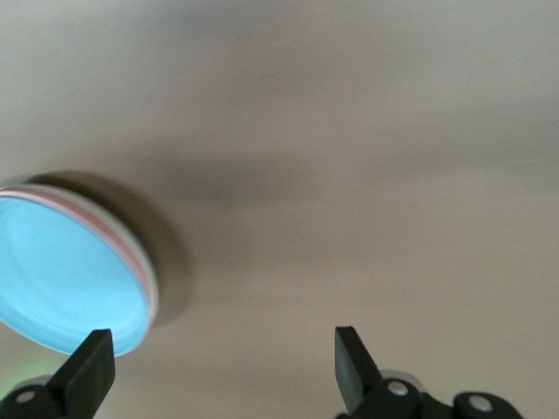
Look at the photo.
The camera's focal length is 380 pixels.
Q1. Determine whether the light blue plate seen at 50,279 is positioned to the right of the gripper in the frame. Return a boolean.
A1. false

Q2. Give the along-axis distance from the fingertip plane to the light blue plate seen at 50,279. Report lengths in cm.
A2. The light blue plate seen at 50,279 is 21.2 cm ahead.

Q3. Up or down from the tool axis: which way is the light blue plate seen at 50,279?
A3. To aim directly at the light blue plate seen at 50,279, the end effector must shift, in its own frame, down.

